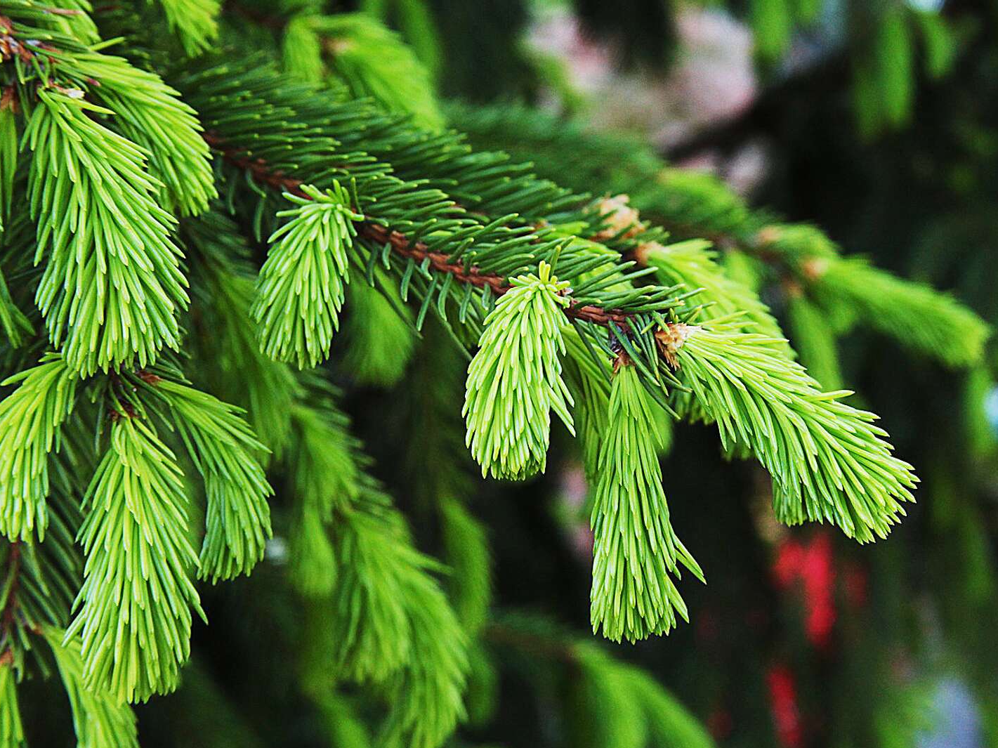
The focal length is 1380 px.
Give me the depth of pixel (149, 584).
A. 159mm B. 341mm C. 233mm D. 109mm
C
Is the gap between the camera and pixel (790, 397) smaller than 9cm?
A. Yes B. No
B
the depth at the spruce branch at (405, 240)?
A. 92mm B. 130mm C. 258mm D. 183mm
C
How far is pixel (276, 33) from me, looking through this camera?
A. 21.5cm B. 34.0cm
B
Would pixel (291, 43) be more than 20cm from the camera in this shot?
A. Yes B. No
A
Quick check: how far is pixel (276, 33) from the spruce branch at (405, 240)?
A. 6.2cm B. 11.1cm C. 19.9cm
B
